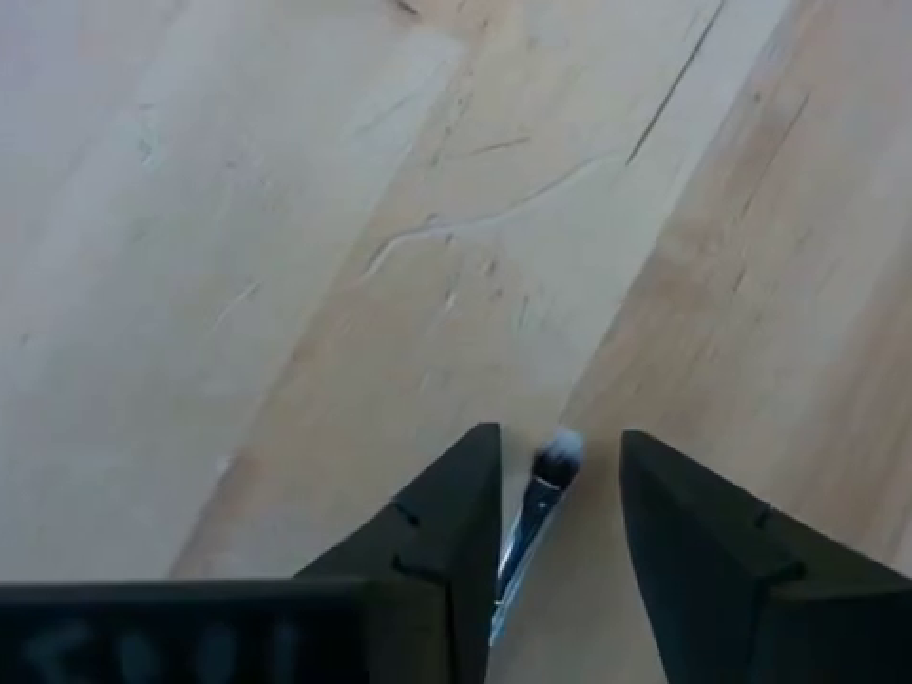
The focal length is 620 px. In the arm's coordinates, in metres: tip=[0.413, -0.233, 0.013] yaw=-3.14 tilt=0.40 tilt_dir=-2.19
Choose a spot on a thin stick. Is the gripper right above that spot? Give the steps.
Thin stick: at (538, 498)
Where the gripper would land: (565, 455)
Error right in the picture ≈ -0.007 m
Error up in the picture ≈ -0.005 m
Picture right, in the arm's axes = (cos(yaw), sin(yaw)) = (cos(-3.14), sin(-3.14)) = (-1.000, -0.002)
Picture up, in the arm's axes = (-sin(yaw), cos(yaw)) = (0.002, -1.000)
Move = error right × picture right + error up × picture up = -0.007 × (-1.000, -0.002) + (-0.005) × (0.002, -1.000) = (0.007, 0.005) m
Target = tip + move = (0.413, -0.233) + (0.007, 0.005) = (0.420, -0.228) m
Distance to move = √(0.007² + 0.005²) = 0.009 m
Lined up (within 0.02 m)? 0.009 < 0.02, so yes
